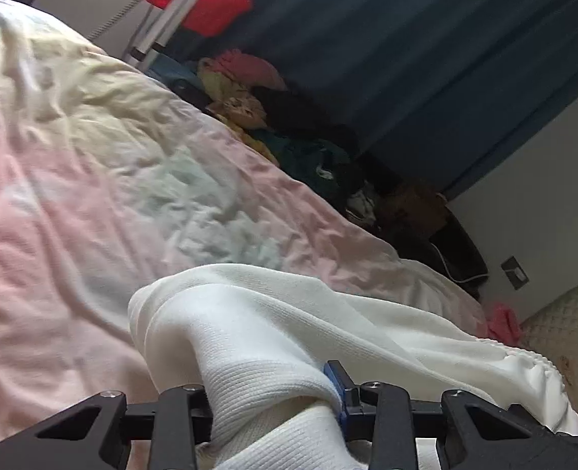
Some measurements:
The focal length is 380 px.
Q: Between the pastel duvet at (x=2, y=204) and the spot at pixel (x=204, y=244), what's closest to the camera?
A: It's the pastel duvet at (x=2, y=204).
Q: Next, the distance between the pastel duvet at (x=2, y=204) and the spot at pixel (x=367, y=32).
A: I get 179 centimeters.
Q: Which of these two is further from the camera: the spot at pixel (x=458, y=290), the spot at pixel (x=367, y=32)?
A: The spot at pixel (x=367, y=32) is further away.
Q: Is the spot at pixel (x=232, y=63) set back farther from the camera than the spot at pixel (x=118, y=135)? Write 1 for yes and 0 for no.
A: 1
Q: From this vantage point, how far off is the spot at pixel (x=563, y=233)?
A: About 157 centimeters from the camera.
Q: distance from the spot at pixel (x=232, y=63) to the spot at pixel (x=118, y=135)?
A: I'd say 116 centimeters.
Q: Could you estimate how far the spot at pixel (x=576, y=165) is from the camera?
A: I'd estimate 166 centimeters.
